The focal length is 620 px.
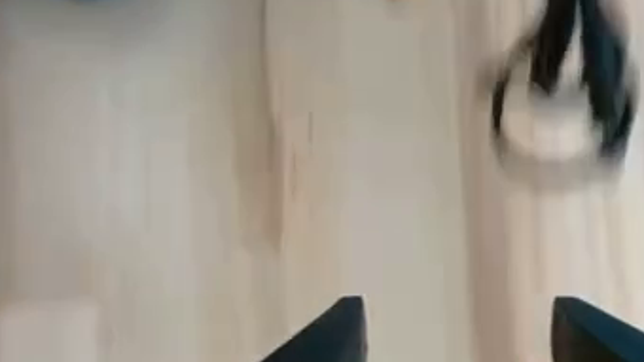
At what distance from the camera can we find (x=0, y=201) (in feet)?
1.03

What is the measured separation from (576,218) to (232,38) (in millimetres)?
239

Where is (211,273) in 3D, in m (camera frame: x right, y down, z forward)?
(-0.056, 0.049, 0.329)

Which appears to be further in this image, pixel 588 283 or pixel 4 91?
pixel 588 283

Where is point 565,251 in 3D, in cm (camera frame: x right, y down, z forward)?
(15.7, 4.5, 37.6)

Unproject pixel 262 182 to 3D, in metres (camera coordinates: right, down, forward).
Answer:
(-0.031, 0.002, 0.341)

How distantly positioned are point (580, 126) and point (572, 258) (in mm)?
88

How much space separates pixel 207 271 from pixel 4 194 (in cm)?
10.0

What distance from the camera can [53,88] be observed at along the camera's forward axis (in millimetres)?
325

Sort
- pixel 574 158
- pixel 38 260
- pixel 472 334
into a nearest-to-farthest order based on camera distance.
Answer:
1. pixel 38 260
2. pixel 472 334
3. pixel 574 158

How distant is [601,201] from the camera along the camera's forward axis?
38.7 centimetres

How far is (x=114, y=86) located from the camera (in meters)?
0.33

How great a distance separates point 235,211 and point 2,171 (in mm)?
109

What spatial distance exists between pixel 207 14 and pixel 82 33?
0.204 ft

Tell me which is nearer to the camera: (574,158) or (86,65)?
(86,65)

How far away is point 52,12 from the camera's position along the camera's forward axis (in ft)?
1.08

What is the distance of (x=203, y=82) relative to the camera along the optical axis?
1.118 ft

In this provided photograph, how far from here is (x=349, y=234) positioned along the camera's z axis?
1.140 feet

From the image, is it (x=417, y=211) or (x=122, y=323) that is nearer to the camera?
(x=122, y=323)

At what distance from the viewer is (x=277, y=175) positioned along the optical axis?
343 millimetres

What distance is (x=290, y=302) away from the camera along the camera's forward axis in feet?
1.10

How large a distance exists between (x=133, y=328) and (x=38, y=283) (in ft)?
0.16

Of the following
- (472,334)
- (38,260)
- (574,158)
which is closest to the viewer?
(38,260)
